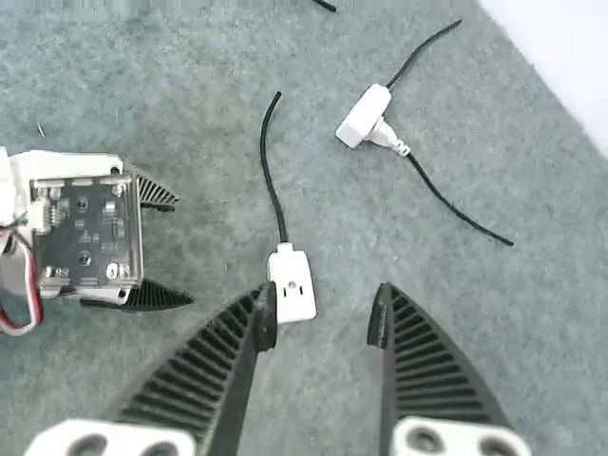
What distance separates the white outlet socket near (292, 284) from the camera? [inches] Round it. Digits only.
12
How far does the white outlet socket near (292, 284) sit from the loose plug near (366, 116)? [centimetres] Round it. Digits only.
14
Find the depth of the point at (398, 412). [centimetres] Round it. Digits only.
8
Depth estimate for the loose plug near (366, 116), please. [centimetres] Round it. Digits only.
33
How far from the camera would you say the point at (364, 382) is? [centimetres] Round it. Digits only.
32
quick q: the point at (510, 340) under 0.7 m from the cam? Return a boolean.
true
